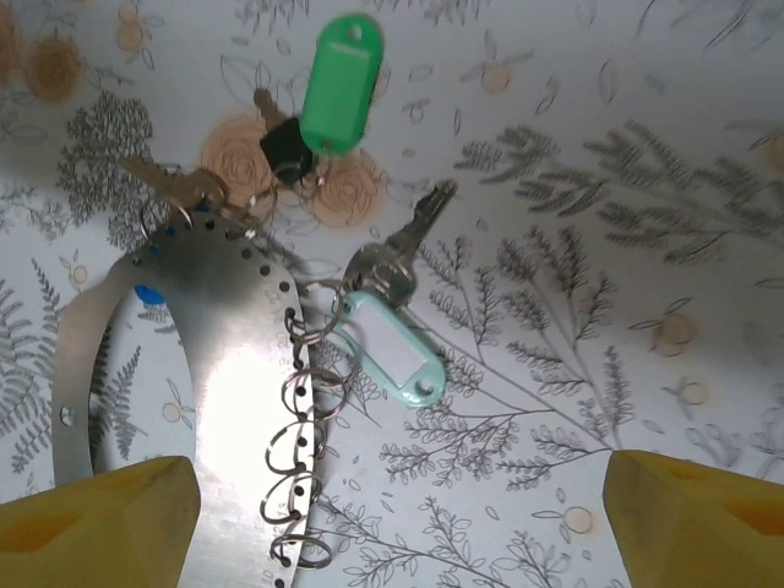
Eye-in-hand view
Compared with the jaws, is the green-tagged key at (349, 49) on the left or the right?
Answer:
left
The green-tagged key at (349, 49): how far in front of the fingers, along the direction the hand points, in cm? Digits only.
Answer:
11.7
